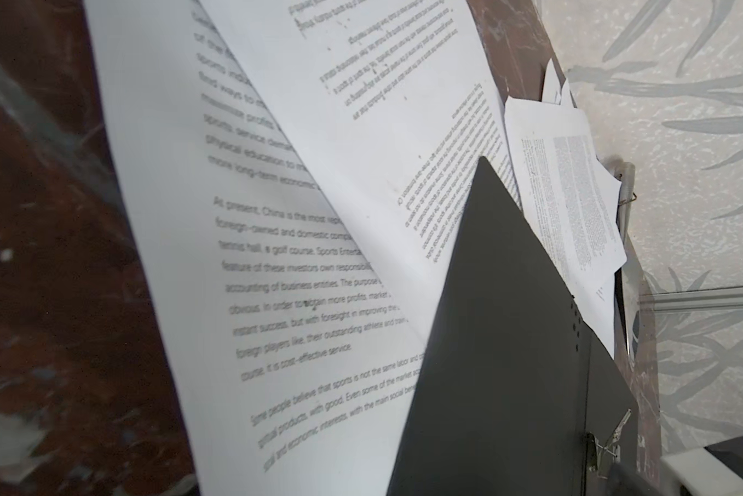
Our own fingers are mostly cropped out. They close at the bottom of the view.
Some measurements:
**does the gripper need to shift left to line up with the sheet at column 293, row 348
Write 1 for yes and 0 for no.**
1

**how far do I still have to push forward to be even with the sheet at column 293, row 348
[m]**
The forward offset of the sheet at column 293, row 348 from the gripper's fingertips along the approach axis is 0.049 m.

